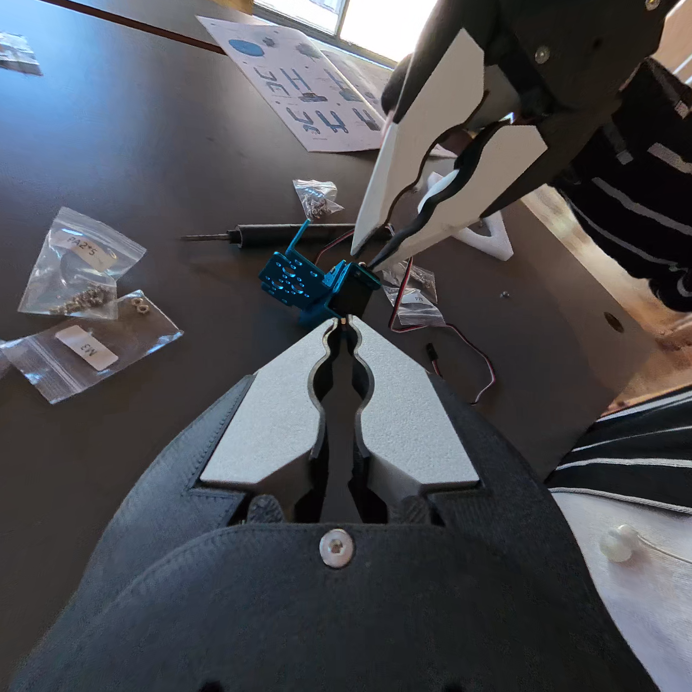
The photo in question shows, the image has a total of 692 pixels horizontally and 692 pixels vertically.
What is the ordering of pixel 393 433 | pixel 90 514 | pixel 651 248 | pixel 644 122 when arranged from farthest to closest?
pixel 651 248 > pixel 644 122 > pixel 90 514 > pixel 393 433

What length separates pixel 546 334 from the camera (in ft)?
1.091

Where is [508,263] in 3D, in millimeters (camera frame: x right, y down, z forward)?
(217, -110, 387)

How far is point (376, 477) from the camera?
2.78 inches

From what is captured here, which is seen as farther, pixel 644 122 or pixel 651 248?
pixel 651 248

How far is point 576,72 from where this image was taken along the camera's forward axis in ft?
0.410

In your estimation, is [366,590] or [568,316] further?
[568,316]

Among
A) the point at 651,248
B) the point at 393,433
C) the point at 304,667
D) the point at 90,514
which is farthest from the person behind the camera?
the point at 651,248

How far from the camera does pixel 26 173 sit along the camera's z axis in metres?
0.181

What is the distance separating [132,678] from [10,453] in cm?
13.4

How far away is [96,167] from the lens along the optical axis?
204 millimetres

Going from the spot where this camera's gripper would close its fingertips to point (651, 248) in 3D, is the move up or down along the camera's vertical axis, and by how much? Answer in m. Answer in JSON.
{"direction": "up", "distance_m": 0.061}

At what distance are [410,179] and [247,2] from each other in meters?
3.164

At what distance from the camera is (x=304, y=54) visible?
440 millimetres

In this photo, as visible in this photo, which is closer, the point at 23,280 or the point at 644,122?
the point at 23,280

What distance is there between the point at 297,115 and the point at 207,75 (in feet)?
0.341

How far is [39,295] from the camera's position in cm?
14.5

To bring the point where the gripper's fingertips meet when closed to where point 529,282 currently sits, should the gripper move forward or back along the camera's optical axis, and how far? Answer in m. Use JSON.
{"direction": "forward", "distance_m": 0.230}

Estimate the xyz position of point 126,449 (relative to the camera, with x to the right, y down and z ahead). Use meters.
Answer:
(-0.100, 0.047, 0.132)

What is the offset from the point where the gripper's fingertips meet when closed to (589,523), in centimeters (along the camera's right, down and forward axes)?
(14.8, 12.2, 2.3)

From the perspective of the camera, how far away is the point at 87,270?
6.11 inches

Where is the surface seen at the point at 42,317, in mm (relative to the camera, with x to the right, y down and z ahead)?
(-153, -14, 146)

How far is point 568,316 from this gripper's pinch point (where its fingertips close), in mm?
367

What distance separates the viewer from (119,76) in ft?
0.870

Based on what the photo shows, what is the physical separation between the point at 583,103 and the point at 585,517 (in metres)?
0.224

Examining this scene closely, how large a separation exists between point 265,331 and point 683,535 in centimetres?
25.4

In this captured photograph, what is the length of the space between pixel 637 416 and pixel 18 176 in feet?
1.509
